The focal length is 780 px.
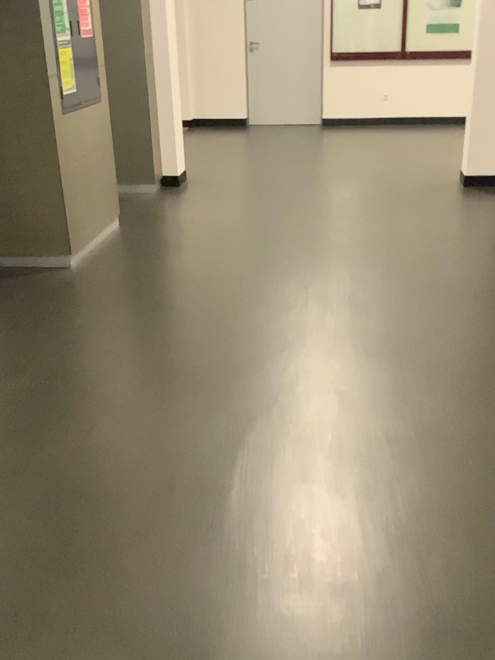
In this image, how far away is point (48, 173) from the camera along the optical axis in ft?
14.9

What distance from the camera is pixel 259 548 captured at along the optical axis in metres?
2.23

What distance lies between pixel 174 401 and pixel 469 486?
3.91 ft

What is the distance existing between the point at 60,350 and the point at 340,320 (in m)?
1.34

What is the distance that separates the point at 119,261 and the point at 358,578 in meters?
3.15

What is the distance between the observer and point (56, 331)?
382 centimetres

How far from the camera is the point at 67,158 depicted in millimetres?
4678

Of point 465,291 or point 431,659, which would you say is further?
point 465,291

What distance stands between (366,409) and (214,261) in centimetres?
203

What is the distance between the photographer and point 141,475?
2.62 m

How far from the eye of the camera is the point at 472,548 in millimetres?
2203

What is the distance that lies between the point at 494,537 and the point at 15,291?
3.10 m

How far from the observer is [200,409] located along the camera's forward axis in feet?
9.94

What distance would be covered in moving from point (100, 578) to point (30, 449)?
0.79 metres

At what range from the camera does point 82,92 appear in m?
4.92

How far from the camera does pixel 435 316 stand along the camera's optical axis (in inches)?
151

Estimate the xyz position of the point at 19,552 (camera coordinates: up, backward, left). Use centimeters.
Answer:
(-64, -226, 66)

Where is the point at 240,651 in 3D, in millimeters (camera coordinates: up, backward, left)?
(-776, -1860, 17)

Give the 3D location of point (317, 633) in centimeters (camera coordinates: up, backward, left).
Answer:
(-75, -191, -17)
